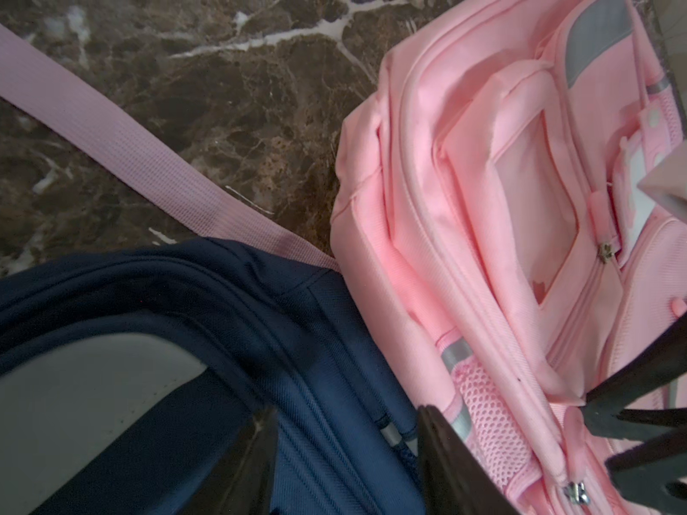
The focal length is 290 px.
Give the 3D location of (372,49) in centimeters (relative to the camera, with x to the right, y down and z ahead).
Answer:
(2.0, -13.5, 19.8)

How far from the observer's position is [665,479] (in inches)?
4.54

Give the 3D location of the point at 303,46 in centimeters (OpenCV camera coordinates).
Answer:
(-2.5, -12.3, 17.9)

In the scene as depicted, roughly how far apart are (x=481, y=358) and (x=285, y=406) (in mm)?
84

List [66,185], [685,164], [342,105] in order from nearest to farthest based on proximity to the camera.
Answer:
1. [685,164]
2. [66,185]
3. [342,105]

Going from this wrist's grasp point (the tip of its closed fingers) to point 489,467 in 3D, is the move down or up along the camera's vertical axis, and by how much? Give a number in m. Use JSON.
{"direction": "down", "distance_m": 0.041}

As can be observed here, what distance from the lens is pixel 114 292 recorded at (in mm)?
103

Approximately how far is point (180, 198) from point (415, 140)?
116mm

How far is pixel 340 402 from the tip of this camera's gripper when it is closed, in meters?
0.03

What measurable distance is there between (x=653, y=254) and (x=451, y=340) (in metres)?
0.19

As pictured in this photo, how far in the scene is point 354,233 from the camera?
116 mm

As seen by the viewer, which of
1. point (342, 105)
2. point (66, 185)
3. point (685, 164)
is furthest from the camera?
point (342, 105)

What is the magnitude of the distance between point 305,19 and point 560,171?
0.19 metres

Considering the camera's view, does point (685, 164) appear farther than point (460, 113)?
No

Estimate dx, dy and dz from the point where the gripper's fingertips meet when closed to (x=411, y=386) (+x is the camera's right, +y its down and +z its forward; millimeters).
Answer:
(27, -1, 23)

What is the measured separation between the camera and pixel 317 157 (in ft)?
0.58

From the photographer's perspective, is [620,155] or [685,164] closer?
[685,164]

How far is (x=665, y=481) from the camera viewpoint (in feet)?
0.38

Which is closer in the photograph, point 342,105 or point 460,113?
point 460,113

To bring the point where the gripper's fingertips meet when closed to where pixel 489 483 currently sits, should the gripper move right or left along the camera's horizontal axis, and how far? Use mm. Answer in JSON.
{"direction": "right", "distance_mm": 31}

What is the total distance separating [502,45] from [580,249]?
5.10 inches

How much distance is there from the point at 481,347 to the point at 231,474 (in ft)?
0.33

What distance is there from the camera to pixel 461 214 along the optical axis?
5.19 inches

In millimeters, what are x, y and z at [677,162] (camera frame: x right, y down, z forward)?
(121, -32, 103)

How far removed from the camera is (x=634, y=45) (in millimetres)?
202

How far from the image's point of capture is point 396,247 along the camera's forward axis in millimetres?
119

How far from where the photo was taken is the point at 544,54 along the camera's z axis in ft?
0.57
